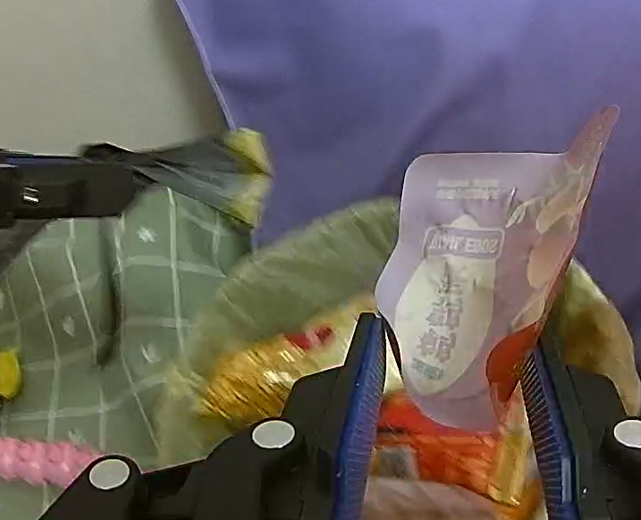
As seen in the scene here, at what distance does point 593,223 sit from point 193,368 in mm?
319

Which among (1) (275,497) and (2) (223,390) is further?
(2) (223,390)

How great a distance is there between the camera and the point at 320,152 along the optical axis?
0.38m

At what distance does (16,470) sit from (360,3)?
40.2 cm

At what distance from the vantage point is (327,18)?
13.50 inches

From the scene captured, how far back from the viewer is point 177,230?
445mm

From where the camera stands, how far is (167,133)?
478 millimetres

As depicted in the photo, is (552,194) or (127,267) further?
(127,267)

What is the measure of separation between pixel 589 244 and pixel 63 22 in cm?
47.7

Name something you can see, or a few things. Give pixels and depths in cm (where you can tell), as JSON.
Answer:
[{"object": "green checked cloth", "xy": [29, 290], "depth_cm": 44.9}, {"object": "purple snack pouch", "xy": [472, 281]}, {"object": "purple pillow", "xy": [628, 76], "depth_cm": 34.2}, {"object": "pink toy", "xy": [21, 456], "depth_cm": 33.5}]

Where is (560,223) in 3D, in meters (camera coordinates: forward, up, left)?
(0.107, 0.007, -0.050)

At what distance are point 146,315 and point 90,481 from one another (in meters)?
0.33

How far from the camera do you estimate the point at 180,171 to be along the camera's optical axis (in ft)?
0.68

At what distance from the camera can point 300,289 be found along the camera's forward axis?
1.085ft

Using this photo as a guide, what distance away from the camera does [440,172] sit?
0.416 ft

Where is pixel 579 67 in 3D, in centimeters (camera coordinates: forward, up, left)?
(33.4, 13.3, -17.6)

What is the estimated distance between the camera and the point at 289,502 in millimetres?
80

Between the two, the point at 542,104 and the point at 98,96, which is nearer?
the point at 542,104
